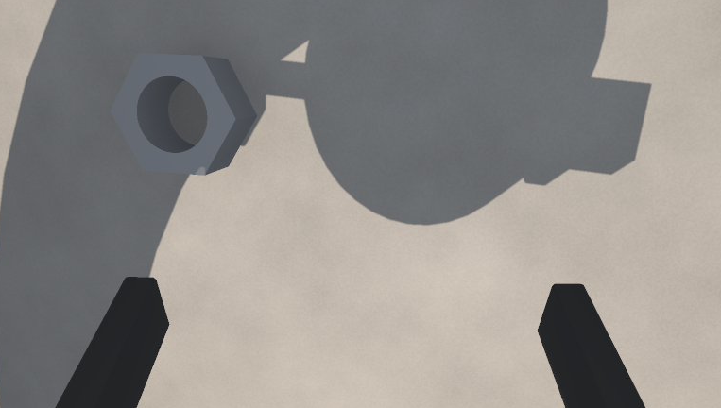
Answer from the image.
**Question:** Find the distance between the point at (561, 232) and the nut located at (154, 123). In cm, please. A rough figure will do.
**Answer:** 15cm

**Question:** Depth estimate for the nut located at (154, 123), please. In cm, please. A rough figure will do.
**Answer:** 18cm

**Question:** Which lies at the greater depth: the point at (264, 224) or the point at (527, 32)?
**Answer:** the point at (264, 224)

**Question:** depth from camera for the point at (372, 245)
In cm, please. A rough figure will do.
**Answer:** 19cm

